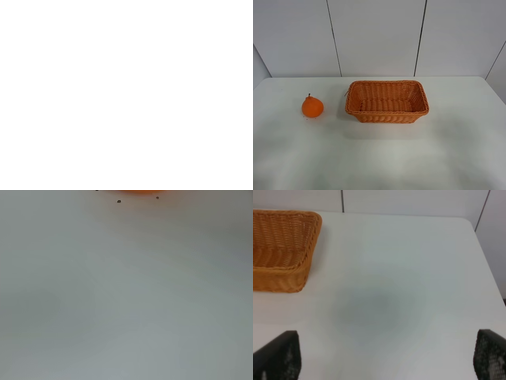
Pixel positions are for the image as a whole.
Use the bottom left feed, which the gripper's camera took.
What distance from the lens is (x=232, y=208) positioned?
1.423 feet

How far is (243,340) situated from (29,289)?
0.605 ft

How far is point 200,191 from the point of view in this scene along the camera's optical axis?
44.6 cm

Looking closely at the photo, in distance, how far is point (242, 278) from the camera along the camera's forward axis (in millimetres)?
394

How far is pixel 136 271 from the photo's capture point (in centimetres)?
40.1

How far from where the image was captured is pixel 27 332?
0.375m

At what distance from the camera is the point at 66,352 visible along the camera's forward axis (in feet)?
1.195

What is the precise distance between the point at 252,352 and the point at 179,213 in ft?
0.492

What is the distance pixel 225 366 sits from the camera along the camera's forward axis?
35.3 cm

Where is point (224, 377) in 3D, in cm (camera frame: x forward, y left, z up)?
(34.9, -7.5, -7.0)

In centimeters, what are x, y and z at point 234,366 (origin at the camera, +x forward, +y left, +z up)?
(35.3, -8.3, -6.3)

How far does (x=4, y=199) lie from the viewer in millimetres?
451

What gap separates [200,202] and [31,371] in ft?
0.732

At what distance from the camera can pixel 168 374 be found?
0.352 meters

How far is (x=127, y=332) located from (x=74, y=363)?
1.91 inches

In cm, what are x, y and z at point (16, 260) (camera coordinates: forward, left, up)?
(41.2, 10.0, 2.2)

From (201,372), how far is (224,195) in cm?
18.5

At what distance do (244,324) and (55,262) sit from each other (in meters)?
0.172
